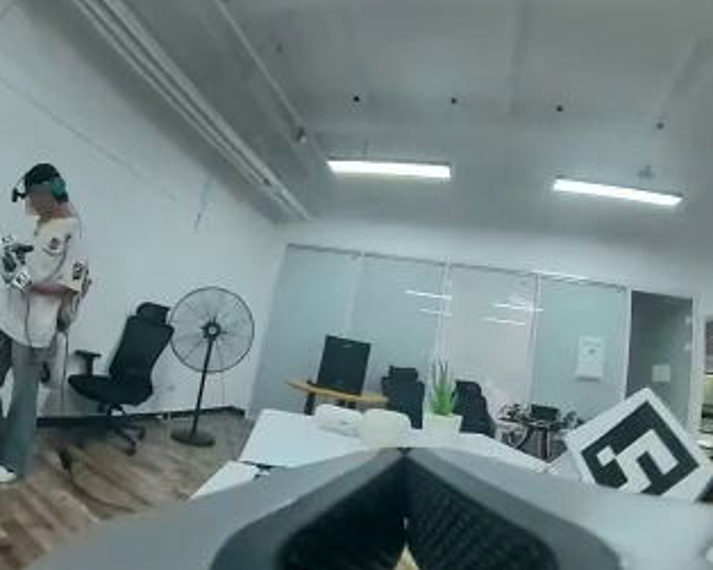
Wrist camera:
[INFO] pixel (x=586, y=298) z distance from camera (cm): 352.0
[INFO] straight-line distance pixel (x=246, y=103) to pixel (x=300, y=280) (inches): 92.1
